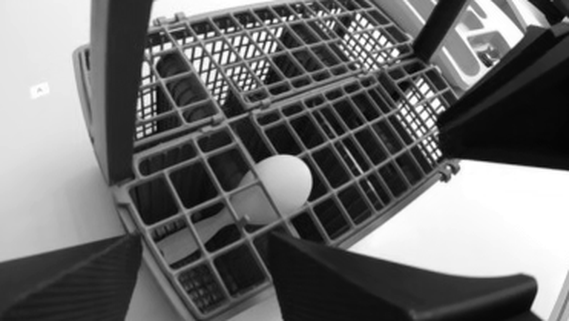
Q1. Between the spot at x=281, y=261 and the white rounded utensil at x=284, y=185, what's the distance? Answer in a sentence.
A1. I'd say 4.5cm.

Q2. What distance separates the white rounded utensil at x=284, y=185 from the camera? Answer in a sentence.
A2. The depth is 14.4cm.

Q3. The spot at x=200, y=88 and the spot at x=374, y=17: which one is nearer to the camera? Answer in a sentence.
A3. It looks like the spot at x=200, y=88 is nearer.

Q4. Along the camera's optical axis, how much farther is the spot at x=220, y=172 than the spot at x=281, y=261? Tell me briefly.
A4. Something like 4.9cm.

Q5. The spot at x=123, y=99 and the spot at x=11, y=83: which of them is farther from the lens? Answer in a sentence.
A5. It's the spot at x=11, y=83.

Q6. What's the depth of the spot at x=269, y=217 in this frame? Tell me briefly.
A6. 14.2cm.

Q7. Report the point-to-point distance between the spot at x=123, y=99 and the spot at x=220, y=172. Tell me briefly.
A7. About 7.1cm.

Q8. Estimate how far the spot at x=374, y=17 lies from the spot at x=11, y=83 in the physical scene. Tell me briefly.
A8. 32.5cm

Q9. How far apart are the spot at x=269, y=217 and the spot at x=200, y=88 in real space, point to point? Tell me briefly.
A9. ~6.8cm

